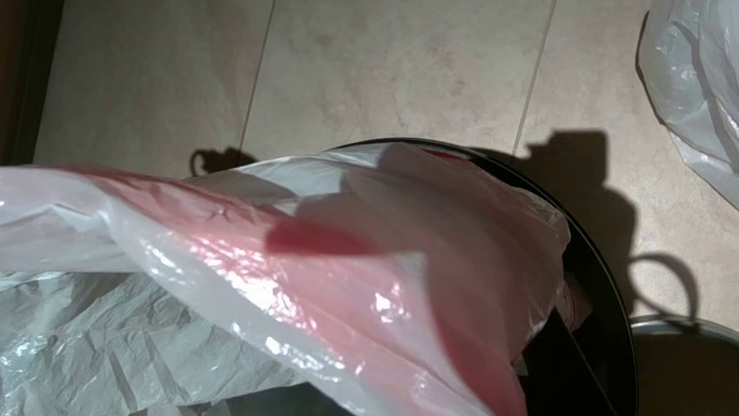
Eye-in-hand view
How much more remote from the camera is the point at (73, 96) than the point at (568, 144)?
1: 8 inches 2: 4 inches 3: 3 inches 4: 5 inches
1: 8 inches
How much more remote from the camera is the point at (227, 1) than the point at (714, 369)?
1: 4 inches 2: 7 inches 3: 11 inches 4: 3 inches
2: 7 inches
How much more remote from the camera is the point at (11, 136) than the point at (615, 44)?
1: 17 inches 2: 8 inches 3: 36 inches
2: 8 inches
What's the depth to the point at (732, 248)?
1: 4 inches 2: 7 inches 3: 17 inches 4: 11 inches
3: 17 inches
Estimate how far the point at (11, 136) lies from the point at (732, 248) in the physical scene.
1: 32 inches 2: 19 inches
1: 32 inches
